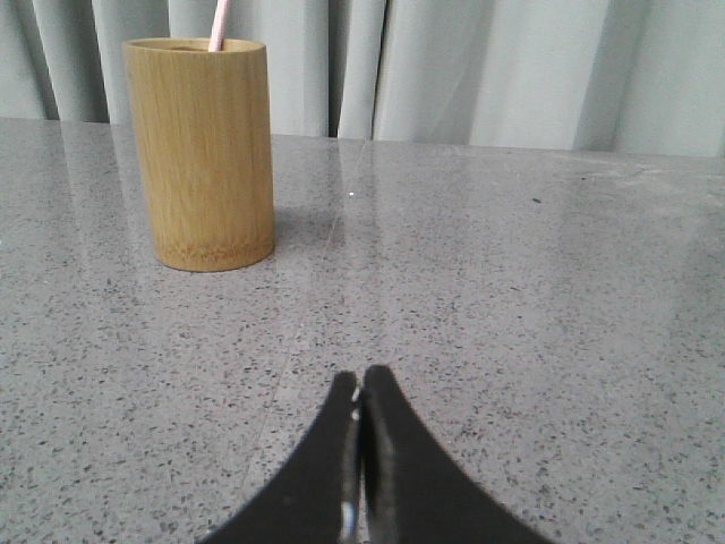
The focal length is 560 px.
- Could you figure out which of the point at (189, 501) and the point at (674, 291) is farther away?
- The point at (674, 291).
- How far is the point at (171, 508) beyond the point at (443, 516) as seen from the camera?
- 4.9 in.
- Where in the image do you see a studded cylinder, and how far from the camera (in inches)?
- I don't see any studded cylinder in this image.
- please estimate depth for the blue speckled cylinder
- I don't see a blue speckled cylinder.
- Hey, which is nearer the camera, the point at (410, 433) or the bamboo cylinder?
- The point at (410, 433).
